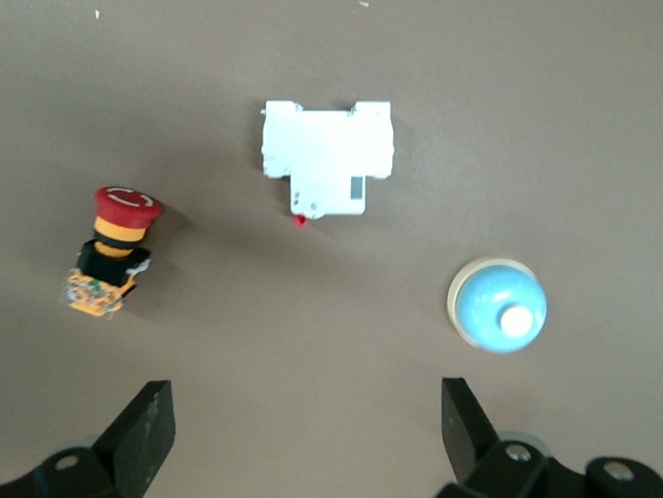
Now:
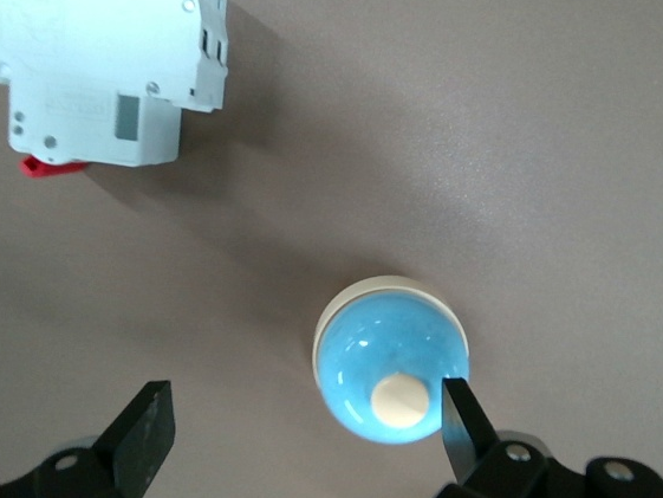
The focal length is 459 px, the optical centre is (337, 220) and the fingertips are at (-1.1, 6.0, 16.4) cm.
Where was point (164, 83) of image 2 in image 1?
[376, 168]
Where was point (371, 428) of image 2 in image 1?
[499, 341]
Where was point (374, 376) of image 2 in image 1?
[497, 311]
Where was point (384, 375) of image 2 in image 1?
[504, 309]
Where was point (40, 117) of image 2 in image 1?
[309, 193]
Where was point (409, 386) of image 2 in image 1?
[519, 312]
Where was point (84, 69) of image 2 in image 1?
[332, 165]
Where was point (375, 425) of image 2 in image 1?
[501, 338]
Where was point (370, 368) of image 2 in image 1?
[494, 306]
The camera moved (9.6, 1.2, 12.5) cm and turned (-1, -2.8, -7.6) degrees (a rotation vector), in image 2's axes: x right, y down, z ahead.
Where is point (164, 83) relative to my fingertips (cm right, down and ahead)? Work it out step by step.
In image 1: (376, 168)
Lens distortion: small
Without the rotation = (376, 168) rotated by (1, 2.8, 7.6) degrees = (406, 167)
Parallax in x = 406 - 164 = 242 px
Pixels from centre = 406 - 337 = 69 px
Depth = (focal length * move right - pixels from centre * move ahead) / parallax = (459 * 9.6 - 69 * 12.5) / 242 = (4406.4 - 862.5) / 242 = 3543.9 / 242 = 14.6 cm
Right of the camera = (x - centre x) * depth / focal length = (164 - 337) * 14.6 / 459 = -5.5 cm
Down from the camera = (y - centre y) * depth / focal length = (83 - 220) * 14.6 / 459 = -4.4 cm
From the fingertips = (right, down, depth) - fingertips = (-5.5, -4.4, 14.6) - (-1.1, 6.0, 16.4) = (-4.4, -10.4, -1.8) cm
Is that point where the fingertips would close? no
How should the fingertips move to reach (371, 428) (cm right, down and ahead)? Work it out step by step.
In image 1: (499, 341)
Lens distortion: small
Without the rotation = (499, 341) rotated by (1, 2.8, 7.6) degrees = (506, 357)
Parallax in x = 506 - 371 = 135 px
Pixels from centre = 506 - 337 = 169 px
Depth = (focal length * move right - pixels from centre * move ahead) / parallax = (459 * 9.6 - 169 * 12.5) / 135 = (4406.4 - 2112.5) / 135 = 2293.9 / 135 = 17.0 cm
Right of the camera = (x - centre x) * depth / focal length = (371 - 337) * 17.0 / 459 = 1.3 cm
Down from the camera = (y - centre y) * depth / focal length = (428 - 220) * 17.0 / 459 = 7.7 cm
From the fingertips = (right, down, depth) - fingertips = (1.3, 7.7, 17.0) - (-1.1, 6.0, 16.4) = (2.4, 1.7, 0.6) cm
Is that point where the fingertips would close? no
